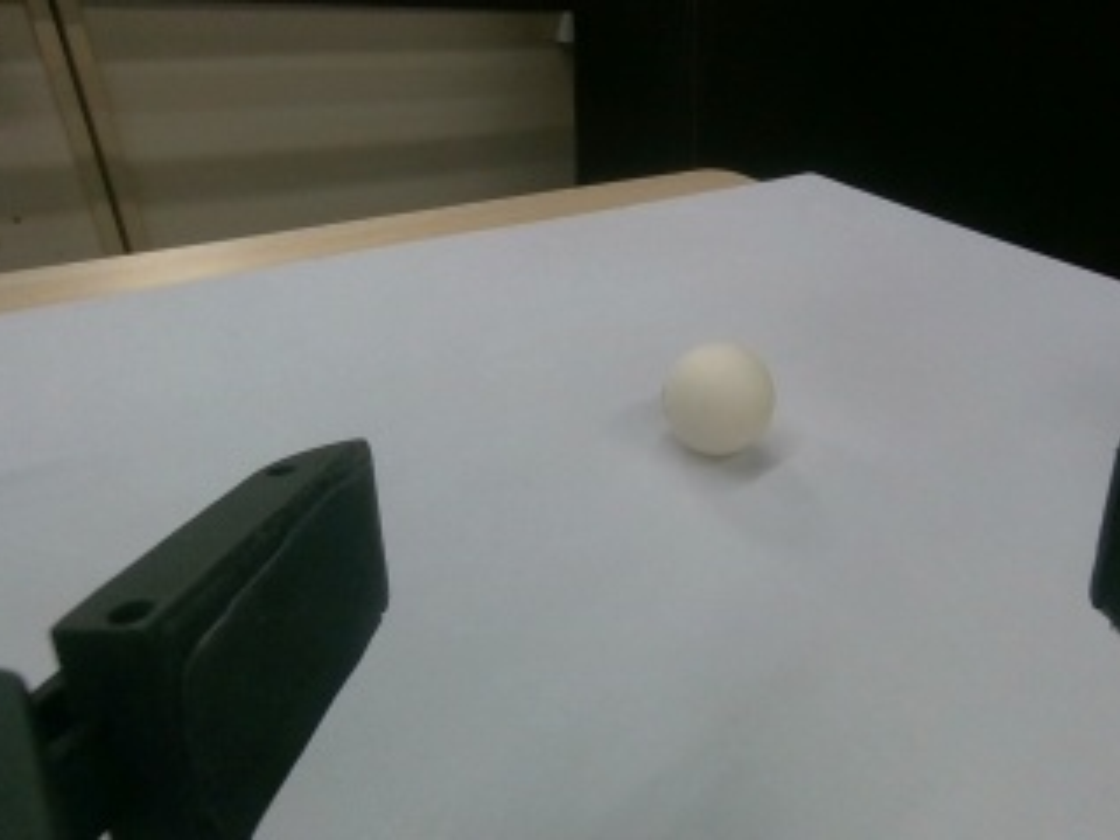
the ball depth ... 10 inches
